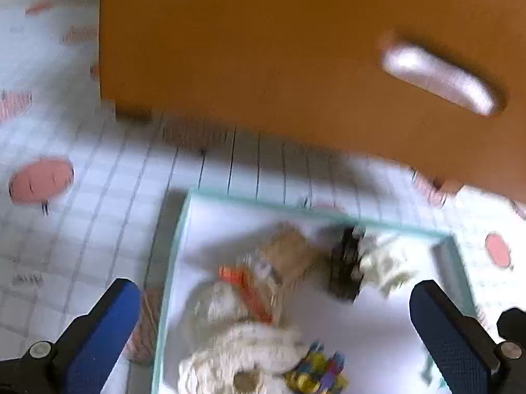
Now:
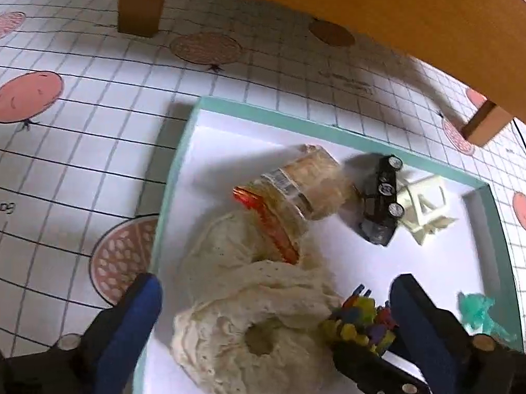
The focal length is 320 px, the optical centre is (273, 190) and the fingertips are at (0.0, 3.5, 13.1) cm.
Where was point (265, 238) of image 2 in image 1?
[246, 305]
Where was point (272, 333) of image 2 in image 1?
[255, 377]
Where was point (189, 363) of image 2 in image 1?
out of view
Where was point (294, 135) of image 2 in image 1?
[271, 215]
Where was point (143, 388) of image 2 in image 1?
out of view
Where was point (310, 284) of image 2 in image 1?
[282, 338]
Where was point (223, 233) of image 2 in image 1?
[213, 301]
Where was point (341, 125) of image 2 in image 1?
[314, 196]
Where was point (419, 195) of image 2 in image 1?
[381, 257]
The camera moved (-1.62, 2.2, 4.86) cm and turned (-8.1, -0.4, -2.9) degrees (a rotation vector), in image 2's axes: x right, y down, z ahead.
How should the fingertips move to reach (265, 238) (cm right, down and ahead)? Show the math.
Match in image 1: (246, 305)
Lens distortion: too large to triangulate
Estimated depth ≈ 17.4 cm
Right of the camera = (x - centre x) × depth / focal length = (265 - 273) × 17.4 / 320 = -0.4 cm
Down from the camera = (y - centre y) × depth / focal length = (238 - 190) × 17.4 / 320 = 2.6 cm
From the fingertips = (right, down, depth) - fingertips = (-0.4, 2.6, 17.4) - (0.0, 3.5, 13.1) = (-0.4, -0.9, 4.3) cm
Is that point where the fingertips would close? no
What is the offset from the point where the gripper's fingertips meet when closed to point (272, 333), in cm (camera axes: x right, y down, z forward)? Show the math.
Match in image 1: (255, 377)
Lens distortion: too large to triangulate
Estimated depth ≈ 15.3 cm
Right of the camera ≈ 0.0 cm
Down from the camera ≈ 7.4 cm
From the fingertips = (right, down, depth) - fingertips = (0.0, 7.4, 15.3) - (0.0, 3.5, 13.1) = (0.0, 3.9, 2.2) cm
Is that point where the fingertips would close? no
